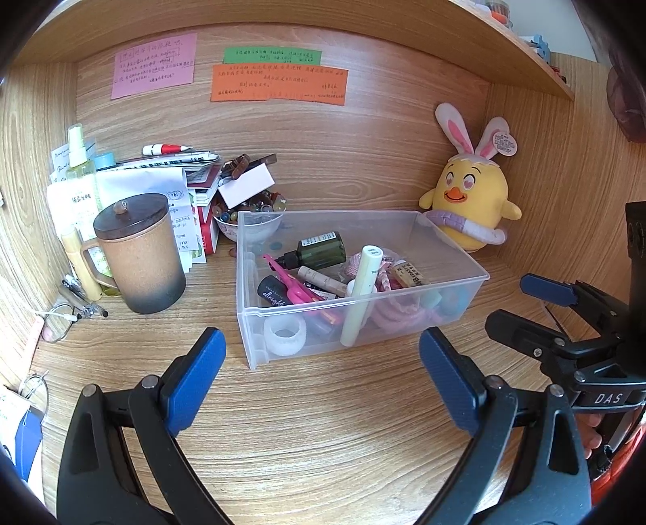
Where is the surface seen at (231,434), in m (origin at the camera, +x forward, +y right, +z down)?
(0.149, -0.071, 0.134)

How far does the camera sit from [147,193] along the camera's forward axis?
8.72 inches

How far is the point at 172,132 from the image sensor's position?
291 millimetres

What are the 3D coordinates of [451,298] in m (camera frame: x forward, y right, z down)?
(0.230, 0.132, 0.038)

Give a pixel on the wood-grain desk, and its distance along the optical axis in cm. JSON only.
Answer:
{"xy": [323, 424], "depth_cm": 16.7}

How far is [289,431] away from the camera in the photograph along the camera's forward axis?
0.523ft

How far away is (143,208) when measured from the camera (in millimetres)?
193

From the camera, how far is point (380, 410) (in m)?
0.180

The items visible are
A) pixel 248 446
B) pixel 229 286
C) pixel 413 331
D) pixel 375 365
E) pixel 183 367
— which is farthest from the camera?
pixel 229 286

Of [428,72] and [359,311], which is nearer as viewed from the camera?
[359,311]

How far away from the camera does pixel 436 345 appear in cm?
9.2

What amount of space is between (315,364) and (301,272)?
4.14 inches

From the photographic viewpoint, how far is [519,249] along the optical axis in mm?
362

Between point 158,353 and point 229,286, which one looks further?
point 229,286

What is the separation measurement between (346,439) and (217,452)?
100 millimetres

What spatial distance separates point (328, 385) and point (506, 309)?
11.43 inches

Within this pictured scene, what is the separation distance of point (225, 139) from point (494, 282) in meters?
0.491

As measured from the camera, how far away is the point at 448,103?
0.360 meters
